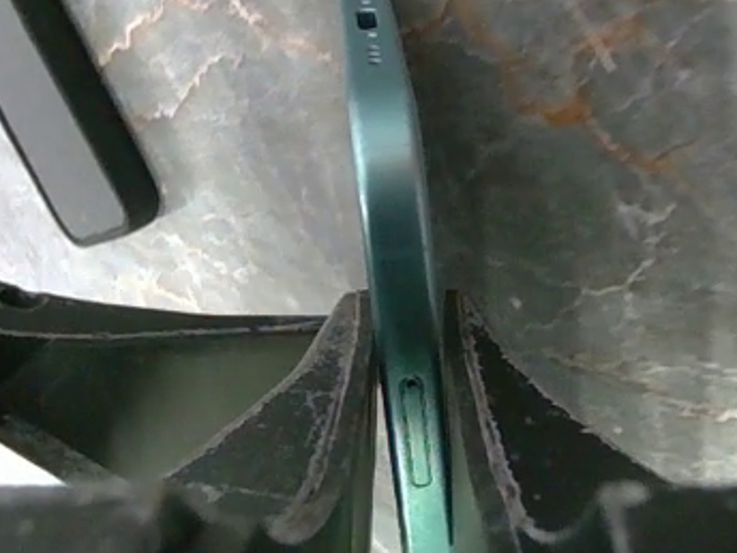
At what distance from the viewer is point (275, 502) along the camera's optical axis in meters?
0.074

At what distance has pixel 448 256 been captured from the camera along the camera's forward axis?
0.600 ft

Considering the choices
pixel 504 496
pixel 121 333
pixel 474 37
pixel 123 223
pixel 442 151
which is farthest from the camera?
pixel 123 223

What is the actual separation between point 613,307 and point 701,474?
33mm

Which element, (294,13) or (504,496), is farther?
(294,13)

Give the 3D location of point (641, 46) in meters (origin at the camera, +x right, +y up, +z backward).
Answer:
(0.037, 0.031, -0.122)

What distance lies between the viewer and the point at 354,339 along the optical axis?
0.122 meters

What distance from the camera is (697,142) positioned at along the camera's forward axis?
12.3 centimetres

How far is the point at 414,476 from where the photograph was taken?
13.2 cm

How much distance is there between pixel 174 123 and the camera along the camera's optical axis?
252 millimetres

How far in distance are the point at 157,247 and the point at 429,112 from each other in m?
0.167

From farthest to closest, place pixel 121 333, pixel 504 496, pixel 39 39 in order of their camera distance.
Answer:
pixel 39 39 > pixel 121 333 > pixel 504 496

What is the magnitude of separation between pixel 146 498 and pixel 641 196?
0.368 feet

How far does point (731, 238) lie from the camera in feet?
0.417

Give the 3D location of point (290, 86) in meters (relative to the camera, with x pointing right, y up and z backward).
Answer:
(-0.016, 0.041, -0.196)

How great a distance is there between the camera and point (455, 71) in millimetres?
154

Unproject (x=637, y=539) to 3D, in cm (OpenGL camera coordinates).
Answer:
(1.0, -1.0, -3.4)

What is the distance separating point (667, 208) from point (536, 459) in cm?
6.4

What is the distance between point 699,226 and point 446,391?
0.044m

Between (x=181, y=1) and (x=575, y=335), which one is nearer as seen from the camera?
(x=575, y=335)

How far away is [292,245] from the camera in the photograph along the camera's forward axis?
234mm

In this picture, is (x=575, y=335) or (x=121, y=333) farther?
(x=121, y=333)

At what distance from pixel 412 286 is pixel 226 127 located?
0.124 metres
